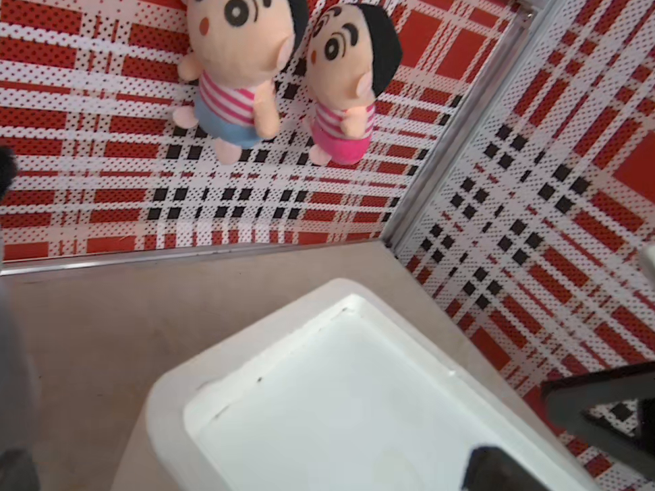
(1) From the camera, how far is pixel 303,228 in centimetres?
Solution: 83.4 cm.
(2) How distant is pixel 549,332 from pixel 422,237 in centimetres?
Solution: 26.2 cm.
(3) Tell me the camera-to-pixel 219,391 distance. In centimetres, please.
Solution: 19.6 cm.
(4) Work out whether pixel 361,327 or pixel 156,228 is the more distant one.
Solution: Pixel 156,228.
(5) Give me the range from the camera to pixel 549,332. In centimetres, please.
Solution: 80.5 cm.
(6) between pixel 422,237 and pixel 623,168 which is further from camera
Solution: Pixel 422,237.
